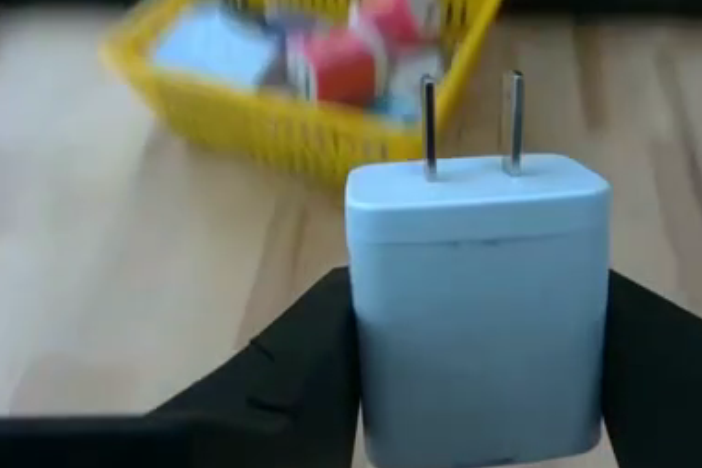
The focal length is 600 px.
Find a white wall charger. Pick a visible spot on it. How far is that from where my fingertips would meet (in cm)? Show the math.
Where the fingertips would meet: at (482, 290), depth ≈ 11.0 cm
White wall charger: at (476, 308), depth ≈ 8.4 cm
Forward = object depth - fingertip depth = 8.4 - 11.0 = -2.6 cm
Right of the fingertips ≈ -0.3 cm
Down from the fingertips ≈ -0.2 cm
Total distance = √(forward² + right² + down²) = √((-2.6)² + (-0.3)² + (-0.2)²) = 2.6 cm
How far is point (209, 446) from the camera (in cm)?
4.2
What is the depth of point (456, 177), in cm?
9.0
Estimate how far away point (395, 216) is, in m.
0.080
